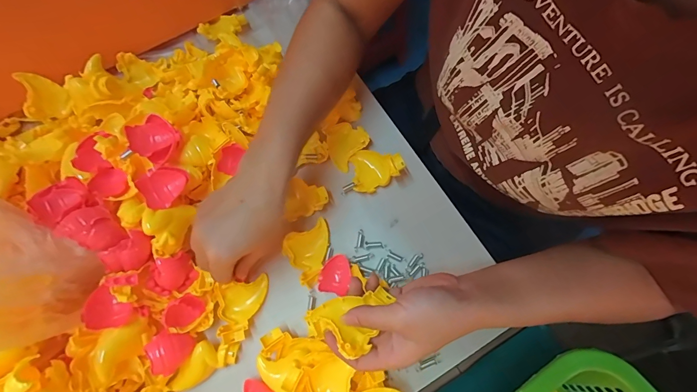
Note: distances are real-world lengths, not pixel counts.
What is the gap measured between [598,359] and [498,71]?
0.26m

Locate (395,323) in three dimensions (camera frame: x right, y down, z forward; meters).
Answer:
(0.038, 0.103, 0.278)

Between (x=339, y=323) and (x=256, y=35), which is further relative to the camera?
(x=256, y=35)

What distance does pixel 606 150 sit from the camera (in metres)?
0.24

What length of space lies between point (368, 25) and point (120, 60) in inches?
13.35

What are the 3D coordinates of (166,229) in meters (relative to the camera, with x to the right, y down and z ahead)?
(-0.184, 0.034, 0.347)

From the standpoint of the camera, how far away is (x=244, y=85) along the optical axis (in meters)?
0.44

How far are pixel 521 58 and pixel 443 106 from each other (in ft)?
0.34

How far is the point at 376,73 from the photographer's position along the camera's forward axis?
24.05 inches

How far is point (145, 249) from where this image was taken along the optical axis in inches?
13.97

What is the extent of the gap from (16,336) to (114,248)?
94 millimetres

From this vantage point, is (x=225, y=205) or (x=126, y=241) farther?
(x=126, y=241)

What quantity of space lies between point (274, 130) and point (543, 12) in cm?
23.5

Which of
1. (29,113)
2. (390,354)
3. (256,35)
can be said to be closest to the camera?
(390,354)

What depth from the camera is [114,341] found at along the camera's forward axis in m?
0.34

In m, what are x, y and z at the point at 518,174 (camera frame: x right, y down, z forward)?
(0.155, -0.020, 0.313)

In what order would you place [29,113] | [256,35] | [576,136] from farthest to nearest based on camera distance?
[256,35]
[29,113]
[576,136]

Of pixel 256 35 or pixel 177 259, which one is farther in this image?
pixel 256 35

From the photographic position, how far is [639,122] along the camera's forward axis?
0.21 m

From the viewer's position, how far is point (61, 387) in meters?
0.30

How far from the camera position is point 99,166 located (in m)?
0.37

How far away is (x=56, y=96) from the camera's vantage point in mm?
444

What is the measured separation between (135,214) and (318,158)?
0.21 metres
